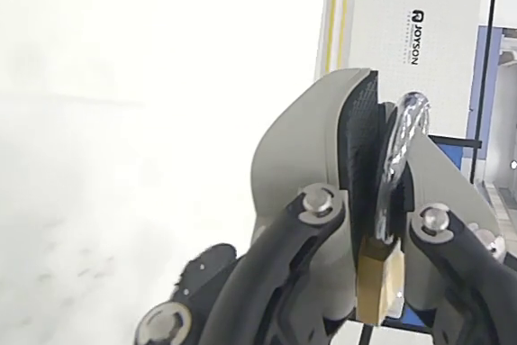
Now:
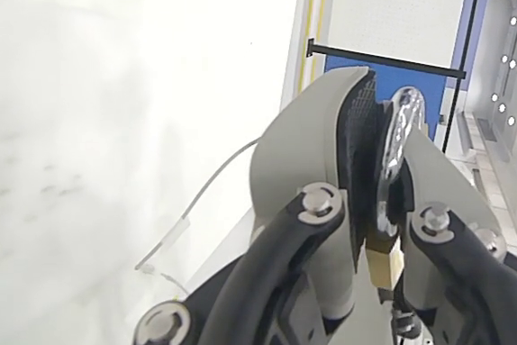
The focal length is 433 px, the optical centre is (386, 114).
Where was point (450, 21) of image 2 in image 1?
[462, 92]
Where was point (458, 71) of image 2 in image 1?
[474, 141]
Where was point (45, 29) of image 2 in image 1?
[89, 124]
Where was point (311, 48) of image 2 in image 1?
hidden
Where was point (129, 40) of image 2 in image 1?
[161, 131]
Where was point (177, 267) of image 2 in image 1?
out of view
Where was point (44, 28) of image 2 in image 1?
[88, 123]
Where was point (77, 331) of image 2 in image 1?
out of view
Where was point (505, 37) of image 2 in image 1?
out of view
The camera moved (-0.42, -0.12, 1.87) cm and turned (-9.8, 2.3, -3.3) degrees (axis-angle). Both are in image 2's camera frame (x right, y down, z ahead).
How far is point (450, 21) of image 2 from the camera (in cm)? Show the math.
Match in image 1: (462, 92)
Lens distortion: small
Corrected for the turn = (462, 92) rotated by (9.8, -2.3, 3.3) degrees = (449, 21)
Parallax in x = 449 - 450 = -1 px, too small to triangulate
Depth by eye ~ 301.0 cm
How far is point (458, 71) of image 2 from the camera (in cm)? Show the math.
Match in image 1: (474, 141)
Lens distortion: small
Corrected for the turn = (474, 141) rotated by (9.8, -2.3, 3.3) degrees = (457, 71)
Parallax in x = 457 - 458 = -1 px, too small to triangulate
Depth by eye ~ 311.7 cm
